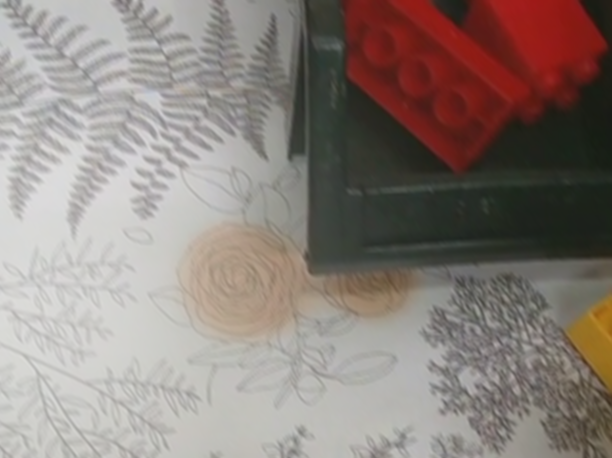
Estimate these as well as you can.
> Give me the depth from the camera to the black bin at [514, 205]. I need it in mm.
216 mm
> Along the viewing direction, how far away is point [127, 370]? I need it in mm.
227 mm
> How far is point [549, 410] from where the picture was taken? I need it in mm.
230 mm
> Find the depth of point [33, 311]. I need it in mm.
233 mm
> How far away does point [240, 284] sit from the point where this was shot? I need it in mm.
242 mm
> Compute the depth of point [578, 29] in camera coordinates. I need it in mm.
253 mm
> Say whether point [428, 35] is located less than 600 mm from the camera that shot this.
Yes
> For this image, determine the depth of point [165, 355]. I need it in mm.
230 mm
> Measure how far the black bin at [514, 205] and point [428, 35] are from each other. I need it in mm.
65 mm
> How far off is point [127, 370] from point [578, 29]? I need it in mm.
185 mm
